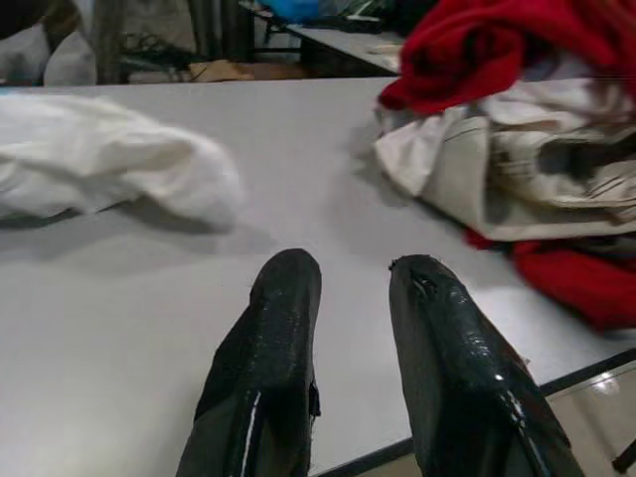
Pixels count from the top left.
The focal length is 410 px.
Figure out the depth difference between the spot at pixel (345, 212) and the closer spot at pixel (504, 129)
A: 0.016 m
B: 0.057 m
C: 0.107 m
D: 0.030 m
-> B: 0.057 m
For this image, determine the depth of the spot at pixel (449, 219).
A: 0.779 m
B: 0.391 m
C: 0.552 m
-> B: 0.391 m
Can you estimate how far the spot at pixel (514, 201) is from the spot at pixel (12, 64)?
A: 1.964 m
B: 0.600 m
C: 1.323 m
D: 0.891 m
-> C: 1.323 m
Depth reading at the spot at pixel (514, 201)?
A: 0.326 m
B: 0.154 m
-> A: 0.326 m
I'm wondering how far the spot at pixel (449, 219) is from the spot at pixel (504, 129).
A: 0.136 m
B: 0.096 m
C: 0.192 m
-> B: 0.096 m
how far away is the spot at pixel (12, 64) from the camera in this shot
A: 1.083 m
B: 0.706 m
C: 0.300 m
D: 0.460 m
-> A: 1.083 m
How far is the spot at pixel (389, 172) to the spot at pixel (611, 17)?
A: 0.291 m
B: 0.205 m
-> B: 0.205 m
